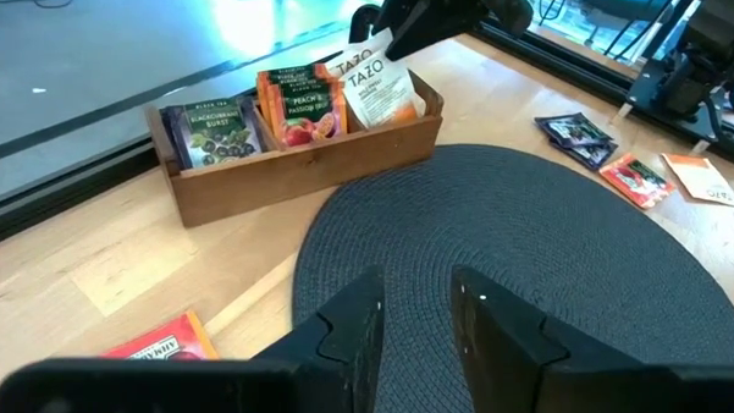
how far away is the spot at pixel <522, 249> from the camera in this shot
Around 346 mm
What's the z-distance of the spot at pixel <517, 142> from the camera?
Around 463 mm
In this picture, how far from the camera is the spot at pixel <484, 375>?
Around 79 mm
please estimate depth for the spot at pixel <38, 304>
Around 251 mm
What is the distance between the camera and the spot at pixel <568, 77>?
Around 591 mm
Depth reading at the spot at pixel <159, 177>?
Around 337 mm
How far is the spot at pixel <465, 196> from me, looking through this camera?
Around 381 mm
